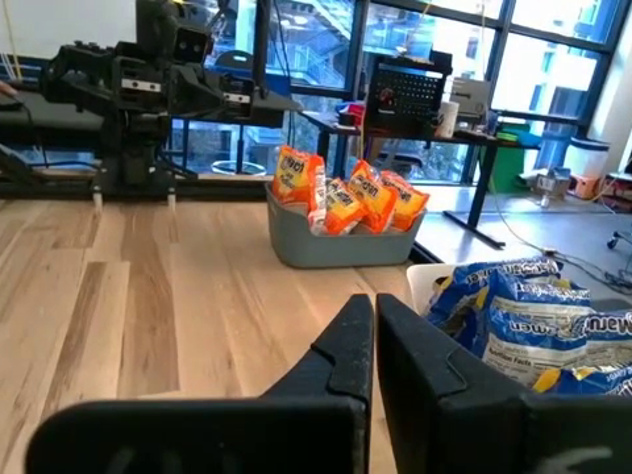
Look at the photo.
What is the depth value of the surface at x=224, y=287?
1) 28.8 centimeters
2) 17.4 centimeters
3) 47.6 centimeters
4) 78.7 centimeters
3) 47.6 centimeters
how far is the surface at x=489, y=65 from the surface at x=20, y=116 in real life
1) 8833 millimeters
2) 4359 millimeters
2) 4359 millimeters
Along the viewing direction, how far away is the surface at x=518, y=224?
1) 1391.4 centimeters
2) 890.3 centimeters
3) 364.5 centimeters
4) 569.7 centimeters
3) 364.5 centimeters
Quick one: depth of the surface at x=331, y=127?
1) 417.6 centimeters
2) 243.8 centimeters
2) 243.8 centimeters
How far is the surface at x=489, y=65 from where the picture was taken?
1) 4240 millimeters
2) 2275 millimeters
1) 4240 millimeters
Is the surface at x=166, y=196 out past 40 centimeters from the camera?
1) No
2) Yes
2) Yes
